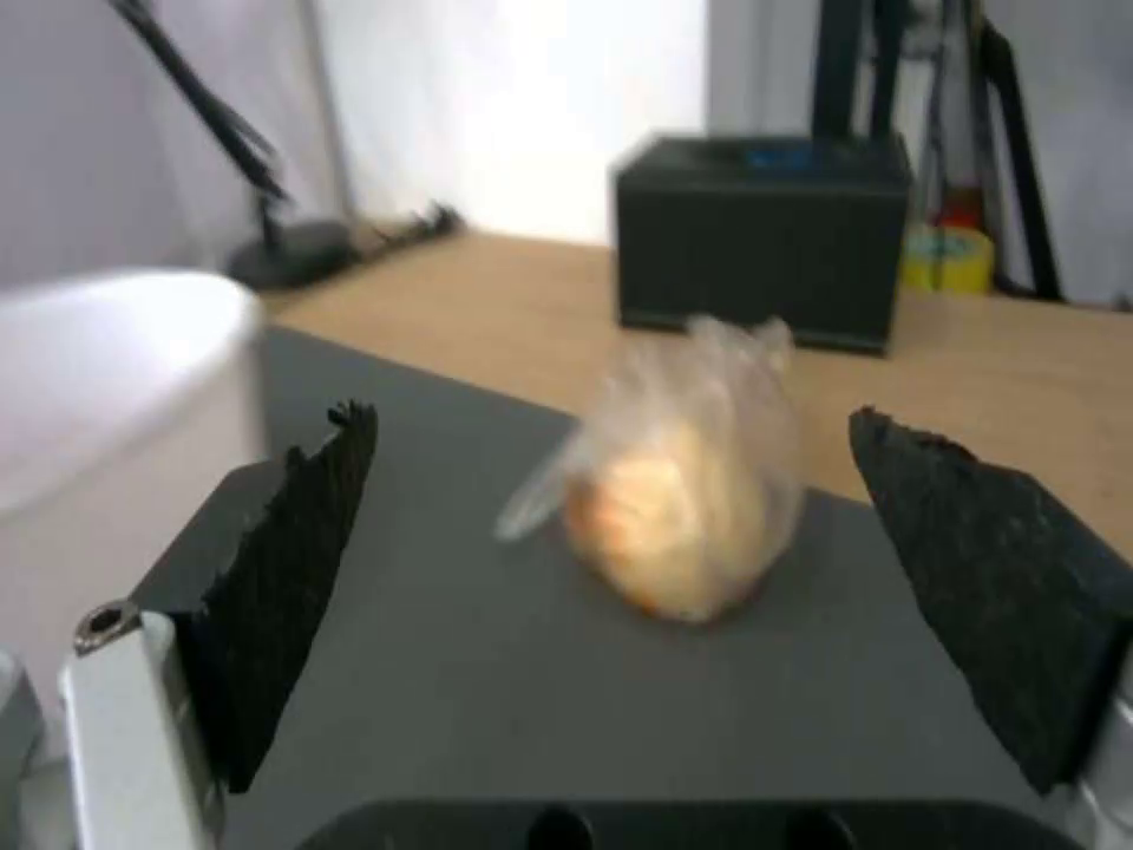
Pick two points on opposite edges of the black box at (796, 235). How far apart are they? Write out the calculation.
Physical span ≈ 19.5 cm
Opposite edges: (614, 215), (901, 248)
Span in pixels = √((901 − 614)² + (248 − 215)²) = 289 px
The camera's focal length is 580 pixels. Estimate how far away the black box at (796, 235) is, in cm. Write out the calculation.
Depth = focal length × physical span ÷ span in pixels = 580 × 19.5 ÷ 289 = 39.1 cm
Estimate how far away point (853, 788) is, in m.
0.201
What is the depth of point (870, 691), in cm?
22.7
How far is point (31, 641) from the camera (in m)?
0.203
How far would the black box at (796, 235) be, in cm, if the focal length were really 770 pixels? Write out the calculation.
Depth = focal length × physical span ÷ span in pixels = 770 × 19.5 ÷ 289 = 52.0 cm
